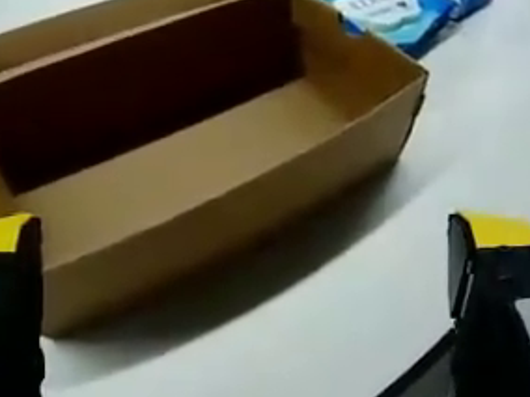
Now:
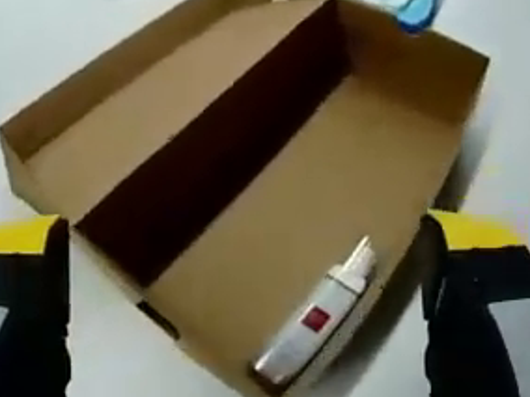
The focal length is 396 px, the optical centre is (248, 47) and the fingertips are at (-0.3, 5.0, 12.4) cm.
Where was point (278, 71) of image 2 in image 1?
[204, 40]
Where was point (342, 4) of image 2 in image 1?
out of view
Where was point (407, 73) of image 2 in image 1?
[349, 82]
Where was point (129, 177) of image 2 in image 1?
[22, 77]
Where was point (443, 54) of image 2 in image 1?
[382, 60]
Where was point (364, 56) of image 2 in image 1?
[313, 57]
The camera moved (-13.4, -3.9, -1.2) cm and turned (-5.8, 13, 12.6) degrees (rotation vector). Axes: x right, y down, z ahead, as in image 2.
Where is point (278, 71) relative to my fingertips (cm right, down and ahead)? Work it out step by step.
Same point in image 1: (204, 40)
Lens distortion: small
Without the rotation = (204, 40) rotated by (5.8, -13, -12.6) degrees = (104, 19)
Parallax in x = 104 − 278 = -174 px
Pixels from centre = 104 − 248 = -144 px
Depth = (focal length × move right − pixels from centre × move ahead) / parallax = (396 × (-13.4) − (-144) × (-1.2)) / (-174) = (-5306.4 − 172.8) / (-174) = -5479.2 / (-174) = 31.5 cm
Right of the camera = (x − centre x) × depth / focal length = (278 − 248) × 31.5 / 396 = 2.4 cm
Down from the camera = (y − centre y) × depth / focal length = (71 − 47) × 31.5 / 396 = 1.9 cm
Offset = (right, down, depth) − fingertips = (2.4, 1.9, 31.5) − (-0.3, 5.0, 12.4) = (2.7, -3.1, 19.1) cm
Would closing now pinch that exact spot? no
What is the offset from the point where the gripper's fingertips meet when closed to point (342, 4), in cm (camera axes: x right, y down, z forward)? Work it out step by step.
Same point in image 1: out of view, so can't triangulate
Depth ≈ 34.5 cm
Right of the camera ≈ 8.4 cm
Down from the camera ≈ -3.8 cm
Offset = (right, down, depth) − fingertips = (8.4, -3.8, 34.5) − (-0.3, 5.0, 12.4) = (8.7, -8.8, 22.1) cm
Would closing now pinch that exact spot? no
